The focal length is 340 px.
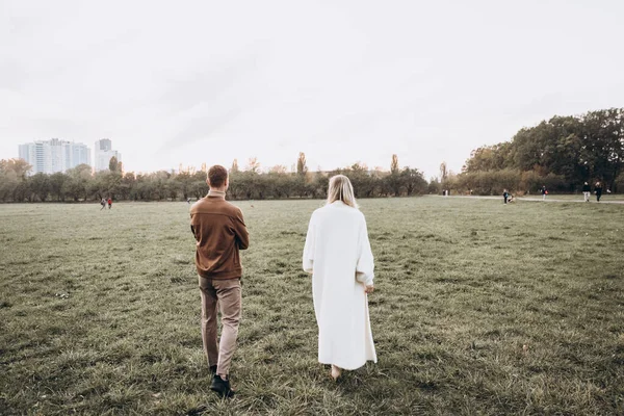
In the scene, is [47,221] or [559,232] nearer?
[559,232]

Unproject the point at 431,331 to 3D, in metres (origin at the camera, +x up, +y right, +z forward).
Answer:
(-1.98, 1.91, 5.48)

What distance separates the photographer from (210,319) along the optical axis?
13.0 feet

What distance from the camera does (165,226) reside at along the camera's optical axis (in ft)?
67.0

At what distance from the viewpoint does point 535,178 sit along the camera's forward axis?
62312 millimetres

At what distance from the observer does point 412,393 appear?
384 centimetres

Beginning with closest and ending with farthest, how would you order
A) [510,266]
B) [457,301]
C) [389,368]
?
1. [389,368]
2. [457,301]
3. [510,266]

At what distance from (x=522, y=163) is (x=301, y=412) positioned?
82.2 meters

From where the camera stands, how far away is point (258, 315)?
20.6ft

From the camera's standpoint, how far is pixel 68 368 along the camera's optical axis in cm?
445

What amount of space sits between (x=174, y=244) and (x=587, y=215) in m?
23.4

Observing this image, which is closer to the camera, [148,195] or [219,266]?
[219,266]

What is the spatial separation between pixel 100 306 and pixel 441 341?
6.48 metres

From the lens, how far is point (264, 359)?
15.4ft

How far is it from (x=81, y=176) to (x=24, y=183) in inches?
397

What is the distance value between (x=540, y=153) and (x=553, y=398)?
3169 inches

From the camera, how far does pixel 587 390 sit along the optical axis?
3789mm

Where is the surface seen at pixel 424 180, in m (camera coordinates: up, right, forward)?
(6.44, 26.38, 79.75)

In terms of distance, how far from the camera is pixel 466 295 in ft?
23.9

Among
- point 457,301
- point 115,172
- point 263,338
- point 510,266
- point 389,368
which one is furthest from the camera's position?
point 115,172

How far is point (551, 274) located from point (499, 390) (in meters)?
6.42

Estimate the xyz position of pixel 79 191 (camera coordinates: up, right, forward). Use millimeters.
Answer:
(3338, -48131, 70625)

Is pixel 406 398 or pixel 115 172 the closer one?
pixel 406 398
